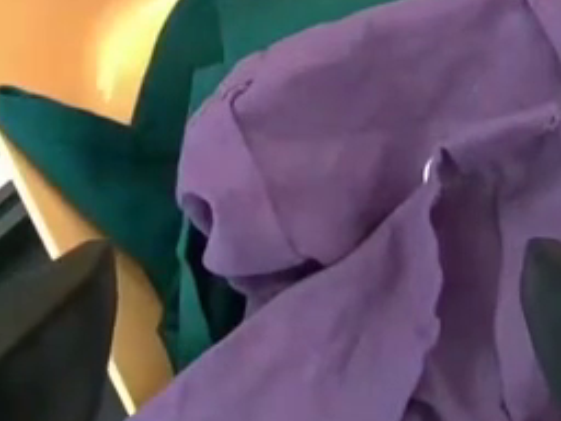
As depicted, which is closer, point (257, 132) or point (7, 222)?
point (257, 132)

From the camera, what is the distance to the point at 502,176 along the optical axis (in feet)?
0.54

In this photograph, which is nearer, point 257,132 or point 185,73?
point 257,132

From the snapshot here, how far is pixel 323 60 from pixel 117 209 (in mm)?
100

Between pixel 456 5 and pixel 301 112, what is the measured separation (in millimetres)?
49

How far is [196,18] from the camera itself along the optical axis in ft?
0.91

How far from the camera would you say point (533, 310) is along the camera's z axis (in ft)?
0.34

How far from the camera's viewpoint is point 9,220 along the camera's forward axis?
0.33 metres

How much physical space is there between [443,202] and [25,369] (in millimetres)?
119

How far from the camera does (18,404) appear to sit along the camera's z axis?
0.236 ft

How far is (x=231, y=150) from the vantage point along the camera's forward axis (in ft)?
0.61

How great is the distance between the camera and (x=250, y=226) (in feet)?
0.61

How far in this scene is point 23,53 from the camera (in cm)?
25.3

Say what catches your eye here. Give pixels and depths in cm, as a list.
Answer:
- purple towel (448, 270): 17.3 cm

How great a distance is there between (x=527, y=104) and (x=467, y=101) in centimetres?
1.5

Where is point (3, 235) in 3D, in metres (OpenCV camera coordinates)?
(-0.131, 0.012, 0.334)

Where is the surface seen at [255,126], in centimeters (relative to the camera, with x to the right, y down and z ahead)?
(-0.7, -2.2, 18.7)
